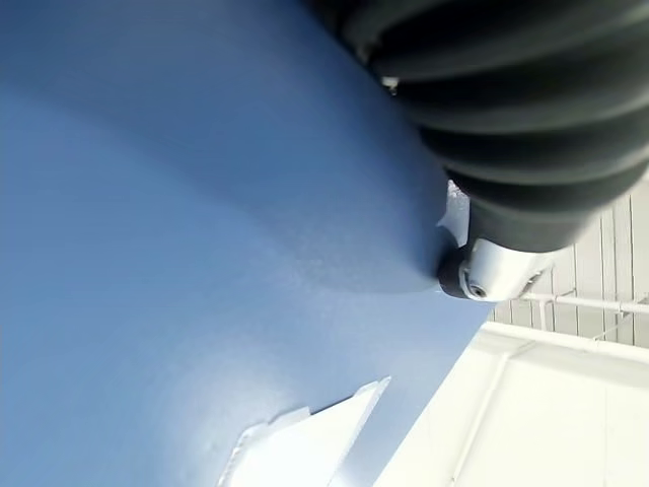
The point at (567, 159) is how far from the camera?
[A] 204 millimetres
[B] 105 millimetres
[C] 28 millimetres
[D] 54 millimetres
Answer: [D]
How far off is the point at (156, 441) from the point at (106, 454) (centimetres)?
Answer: 1.0 centimetres
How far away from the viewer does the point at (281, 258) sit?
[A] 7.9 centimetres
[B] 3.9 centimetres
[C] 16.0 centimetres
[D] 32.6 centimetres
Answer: [A]
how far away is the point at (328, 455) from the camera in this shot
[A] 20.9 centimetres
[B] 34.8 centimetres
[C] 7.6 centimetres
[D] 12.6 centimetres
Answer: [D]
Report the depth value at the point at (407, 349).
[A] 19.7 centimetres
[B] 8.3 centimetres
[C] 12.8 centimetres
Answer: [C]
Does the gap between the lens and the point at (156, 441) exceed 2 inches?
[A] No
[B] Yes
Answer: [B]
